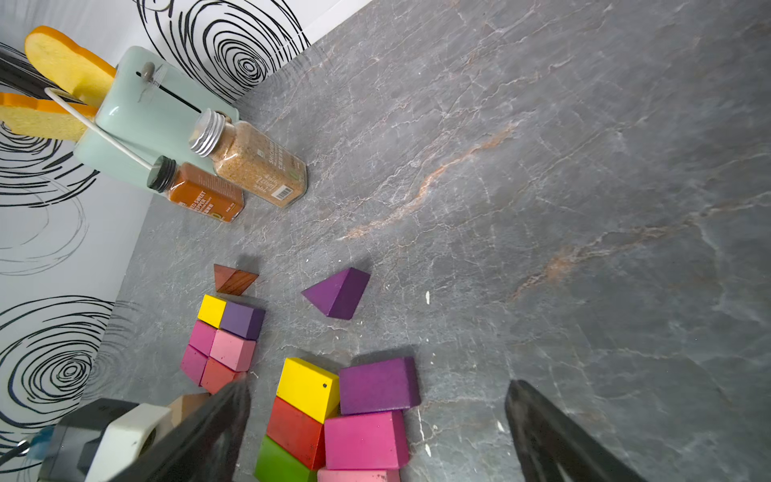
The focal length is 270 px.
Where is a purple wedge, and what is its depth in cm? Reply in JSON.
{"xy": [339, 294], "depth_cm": 21.4}
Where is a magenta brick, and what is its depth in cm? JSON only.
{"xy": [365, 438], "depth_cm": 18.1}
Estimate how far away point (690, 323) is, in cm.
12.6
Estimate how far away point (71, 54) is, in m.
0.36
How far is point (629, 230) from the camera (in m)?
0.15
